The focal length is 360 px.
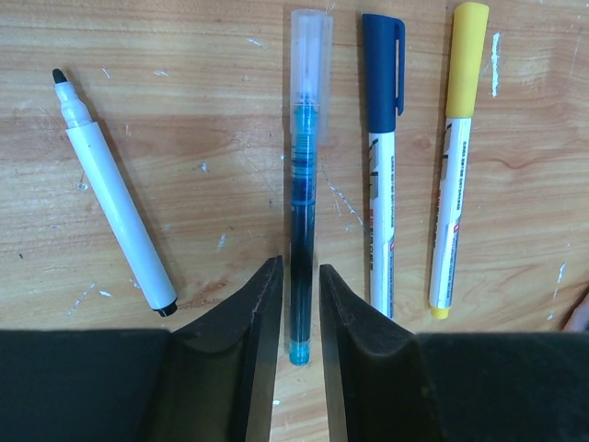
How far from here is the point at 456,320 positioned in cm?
20.2

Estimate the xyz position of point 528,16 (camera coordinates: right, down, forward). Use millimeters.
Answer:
(99, -91, 155)

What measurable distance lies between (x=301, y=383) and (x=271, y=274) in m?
0.080

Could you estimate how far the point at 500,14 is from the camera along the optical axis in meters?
0.149

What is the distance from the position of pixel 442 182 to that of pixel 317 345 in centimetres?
9.6

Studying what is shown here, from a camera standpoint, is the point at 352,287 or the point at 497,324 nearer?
the point at 352,287

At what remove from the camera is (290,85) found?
129 mm

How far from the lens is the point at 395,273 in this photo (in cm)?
17.5

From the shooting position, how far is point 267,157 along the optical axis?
0.443 feet

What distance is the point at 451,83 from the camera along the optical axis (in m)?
0.146

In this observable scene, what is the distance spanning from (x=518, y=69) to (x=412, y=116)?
0.193 ft

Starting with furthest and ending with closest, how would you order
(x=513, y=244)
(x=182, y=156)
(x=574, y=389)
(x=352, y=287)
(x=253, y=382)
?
1. (x=513, y=244)
2. (x=352, y=287)
3. (x=182, y=156)
4. (x=253, y=382)
5. (x=574, y=389)

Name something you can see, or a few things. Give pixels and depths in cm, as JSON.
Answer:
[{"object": "teal pen", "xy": [302, 212], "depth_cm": 13.8}, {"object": "blue-capped pen", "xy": [380, 185], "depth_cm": 14.6}, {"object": "tabletop", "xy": [212, 121], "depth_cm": 12.4}, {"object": "uncapped white marker", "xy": [115, 198], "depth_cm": 11.5}, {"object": "yellow-capped pen", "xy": [456, 166], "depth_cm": 15.5}]

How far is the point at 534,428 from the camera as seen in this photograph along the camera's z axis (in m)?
0.029

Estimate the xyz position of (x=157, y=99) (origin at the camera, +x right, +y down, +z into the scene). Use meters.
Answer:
(-0.046, -0.041, 0.116)

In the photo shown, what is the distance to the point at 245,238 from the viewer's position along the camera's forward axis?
0.468ft

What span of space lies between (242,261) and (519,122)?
147mm

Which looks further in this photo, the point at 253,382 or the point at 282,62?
the point at 282,62
